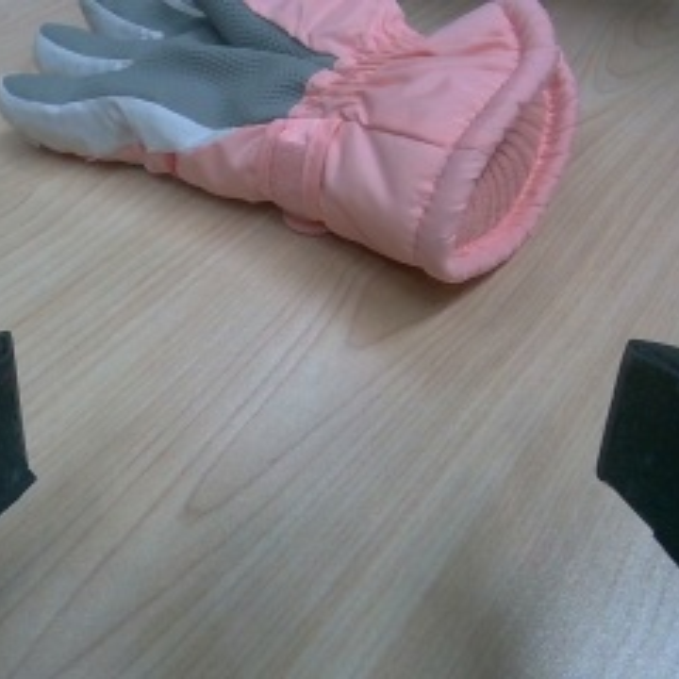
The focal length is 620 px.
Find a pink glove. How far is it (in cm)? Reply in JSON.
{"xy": [349, 120], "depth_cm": 16.6}
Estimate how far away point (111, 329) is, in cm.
16.9
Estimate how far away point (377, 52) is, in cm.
18.5
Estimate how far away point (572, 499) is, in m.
0.13
